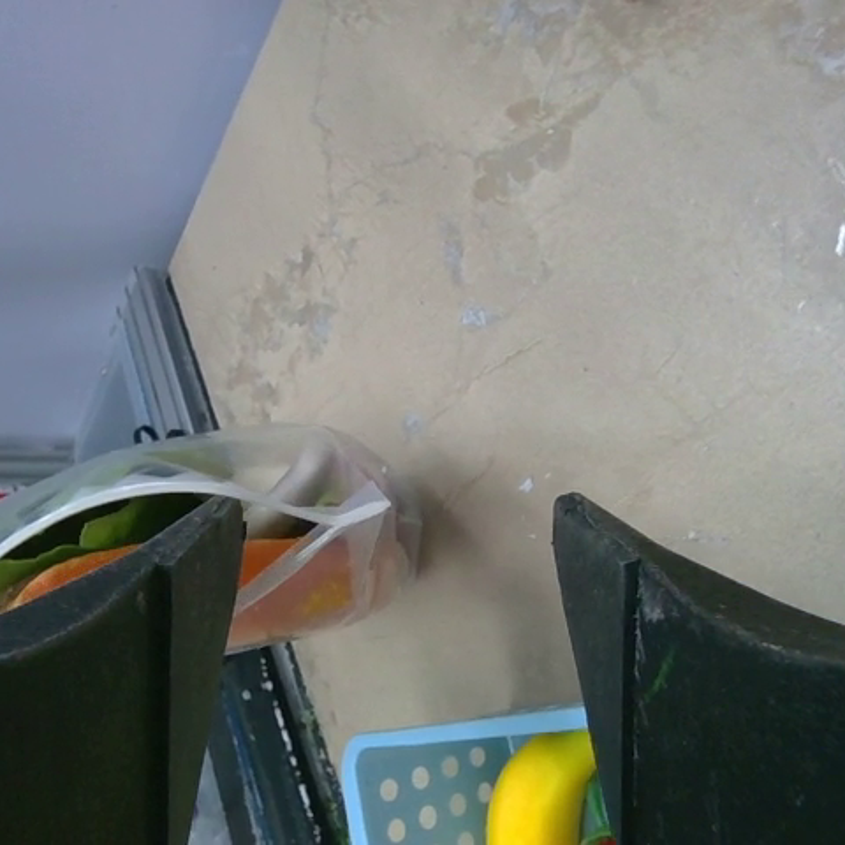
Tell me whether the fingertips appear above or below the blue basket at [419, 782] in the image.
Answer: Above
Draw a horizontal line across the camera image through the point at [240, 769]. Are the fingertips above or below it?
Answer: Above
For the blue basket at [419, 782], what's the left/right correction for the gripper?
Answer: Right: 0.008m
